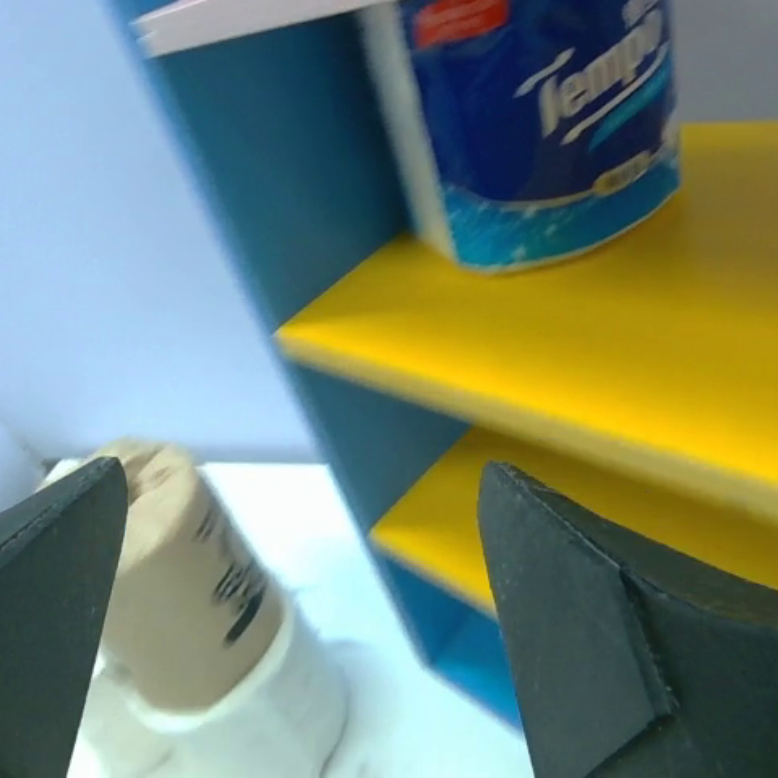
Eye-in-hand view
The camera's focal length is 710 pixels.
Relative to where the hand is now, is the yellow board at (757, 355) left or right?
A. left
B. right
B
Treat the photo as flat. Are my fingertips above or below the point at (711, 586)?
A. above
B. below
A
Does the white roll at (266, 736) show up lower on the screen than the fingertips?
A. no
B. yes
B
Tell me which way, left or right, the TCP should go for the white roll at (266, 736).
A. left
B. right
A
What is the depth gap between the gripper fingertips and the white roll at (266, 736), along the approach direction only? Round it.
2 centimeters
